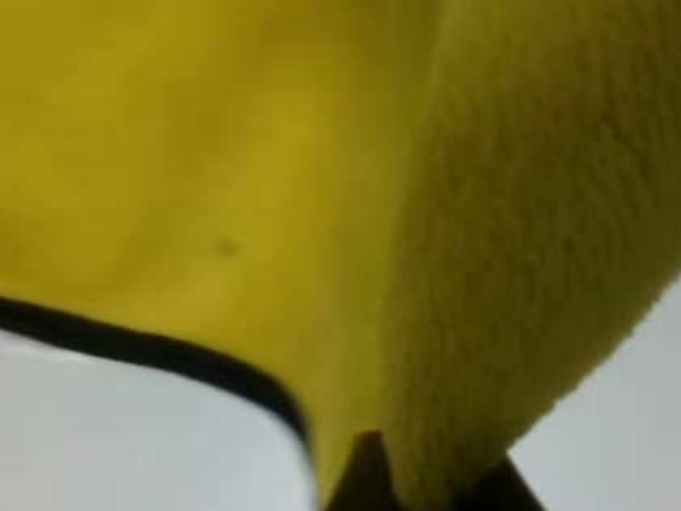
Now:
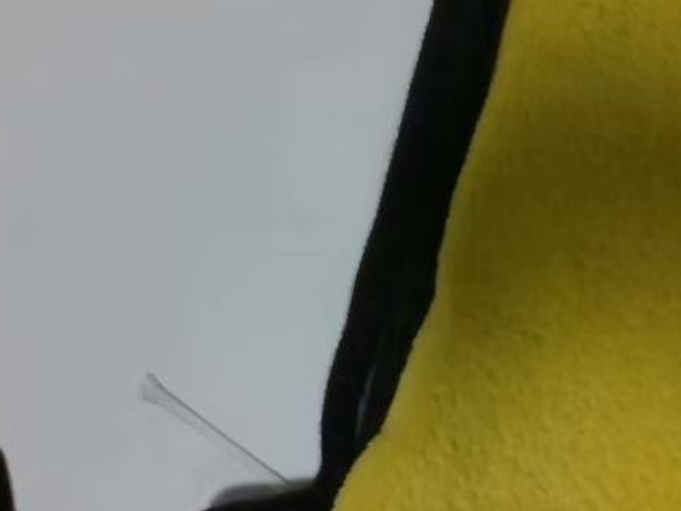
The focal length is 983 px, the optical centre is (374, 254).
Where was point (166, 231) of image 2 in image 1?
out of view
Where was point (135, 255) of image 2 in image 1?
out of view
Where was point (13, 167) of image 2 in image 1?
out of view
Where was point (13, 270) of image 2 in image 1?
out of view
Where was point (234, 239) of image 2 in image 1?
out of view
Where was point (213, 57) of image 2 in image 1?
out of view
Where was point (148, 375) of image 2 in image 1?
out of view
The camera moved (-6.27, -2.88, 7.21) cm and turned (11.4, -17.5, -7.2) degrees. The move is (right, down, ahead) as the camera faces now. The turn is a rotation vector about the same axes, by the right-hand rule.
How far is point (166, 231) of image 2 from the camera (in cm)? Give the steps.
Same point in image 1: out of view, so can't triangulate
Depth ~ 23.0 cm
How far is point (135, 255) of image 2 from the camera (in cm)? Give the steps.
Same point in image 1: out of view, so can't triangulate
Depth ~ 23.5 cm
